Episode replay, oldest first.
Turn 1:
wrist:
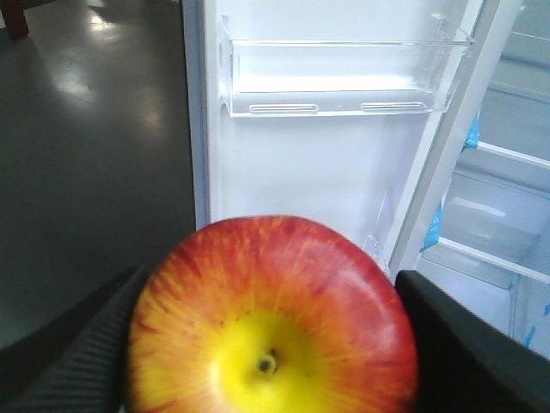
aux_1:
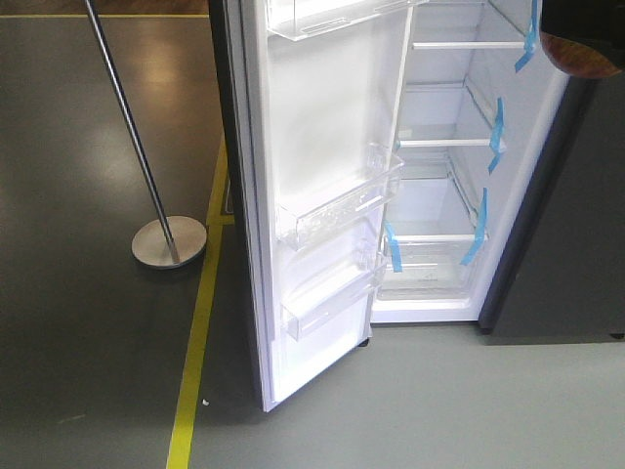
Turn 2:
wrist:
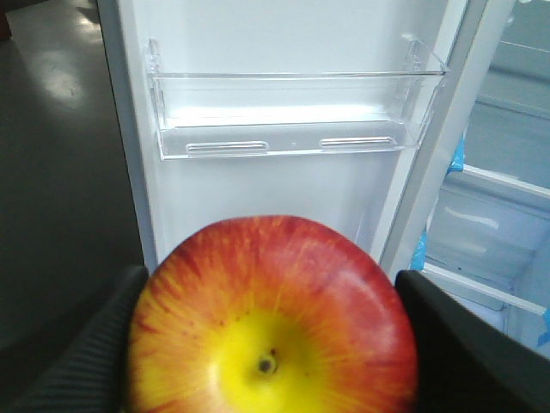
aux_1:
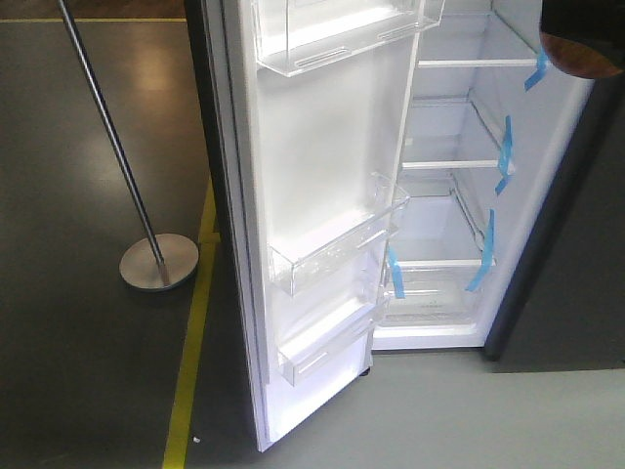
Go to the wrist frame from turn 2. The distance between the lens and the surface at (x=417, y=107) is 46.0 cm.
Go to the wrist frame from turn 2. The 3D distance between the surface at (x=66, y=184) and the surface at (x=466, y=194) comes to 148.5 cm.
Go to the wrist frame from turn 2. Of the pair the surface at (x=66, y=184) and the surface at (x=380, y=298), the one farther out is the surface at (x=66, y=184).
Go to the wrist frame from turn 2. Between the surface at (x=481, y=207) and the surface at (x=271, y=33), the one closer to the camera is the surface at (x=271, y=33).
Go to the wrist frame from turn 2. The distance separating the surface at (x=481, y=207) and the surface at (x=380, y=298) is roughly 116.4 cm.
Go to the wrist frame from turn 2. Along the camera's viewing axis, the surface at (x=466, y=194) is 113.1 cm out.
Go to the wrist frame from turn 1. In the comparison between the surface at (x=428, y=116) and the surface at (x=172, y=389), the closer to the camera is the surface at (x=172, y=389).
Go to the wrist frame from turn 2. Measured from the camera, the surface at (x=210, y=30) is 40.4 cm away.
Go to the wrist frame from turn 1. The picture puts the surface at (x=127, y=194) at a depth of 177.1 cm.
